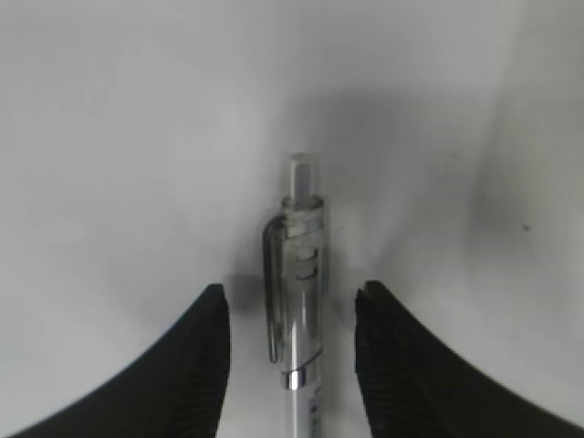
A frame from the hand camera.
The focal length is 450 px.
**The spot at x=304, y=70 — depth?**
10.8 centimetres

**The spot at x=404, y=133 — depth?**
11.0 centimetres

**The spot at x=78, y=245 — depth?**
12.4 centimetres

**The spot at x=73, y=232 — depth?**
12.3 centimetres

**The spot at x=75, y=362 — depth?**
13.4 centimetres

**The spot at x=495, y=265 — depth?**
11.8 centimetres

